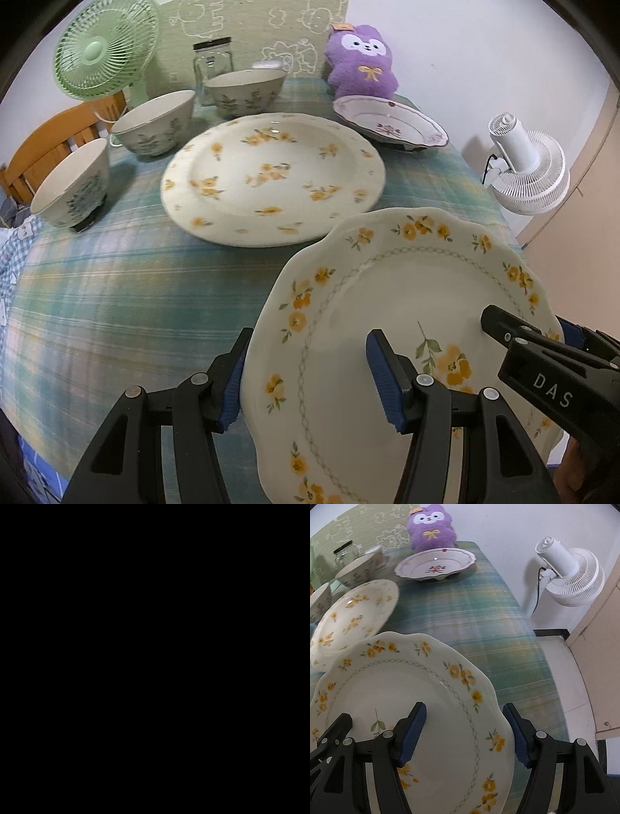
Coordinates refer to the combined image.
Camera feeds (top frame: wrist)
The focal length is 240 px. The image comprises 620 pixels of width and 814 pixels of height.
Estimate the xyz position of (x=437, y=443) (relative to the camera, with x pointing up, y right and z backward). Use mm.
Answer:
(-46, 34, -45)

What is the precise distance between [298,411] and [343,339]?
0.044 meters

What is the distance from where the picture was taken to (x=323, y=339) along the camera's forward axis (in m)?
0.117

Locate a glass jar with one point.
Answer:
(213,57)

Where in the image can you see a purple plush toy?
(363, 57)

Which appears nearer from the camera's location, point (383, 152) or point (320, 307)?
point (320, 307)

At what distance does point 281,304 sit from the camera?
0.106 m

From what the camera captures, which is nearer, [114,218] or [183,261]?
[183,261]

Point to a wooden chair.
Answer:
(50, 140)

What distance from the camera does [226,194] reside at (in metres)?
0.199

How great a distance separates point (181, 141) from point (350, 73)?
310 mm

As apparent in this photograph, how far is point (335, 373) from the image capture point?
0.111m

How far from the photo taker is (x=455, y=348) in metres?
0.124

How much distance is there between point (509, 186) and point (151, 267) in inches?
29.43

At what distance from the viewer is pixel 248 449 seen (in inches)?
4.32

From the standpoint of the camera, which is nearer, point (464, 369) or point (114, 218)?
point (464, 369)

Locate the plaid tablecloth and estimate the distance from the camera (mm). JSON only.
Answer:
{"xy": [116, 290], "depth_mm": 153}

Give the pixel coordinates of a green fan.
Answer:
[104,49]

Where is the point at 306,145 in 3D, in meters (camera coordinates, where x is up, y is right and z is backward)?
(0.139, -0.006, -0.240)

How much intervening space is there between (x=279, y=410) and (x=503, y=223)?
31.6cm

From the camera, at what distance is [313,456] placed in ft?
0.272

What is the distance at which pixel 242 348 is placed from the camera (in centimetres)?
9.5
